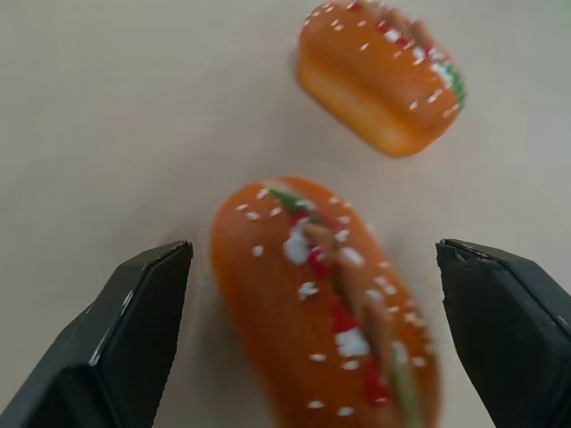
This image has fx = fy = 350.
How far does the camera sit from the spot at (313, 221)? ~9.2 centimeters.
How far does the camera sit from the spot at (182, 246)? ~9.6 centimeters.
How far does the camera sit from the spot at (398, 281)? ~9.9 centimeters.
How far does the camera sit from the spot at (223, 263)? ~9.3 centimeters.
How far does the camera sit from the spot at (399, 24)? ~14.8 centimeters.
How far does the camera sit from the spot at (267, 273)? ~8.6 centimeters.
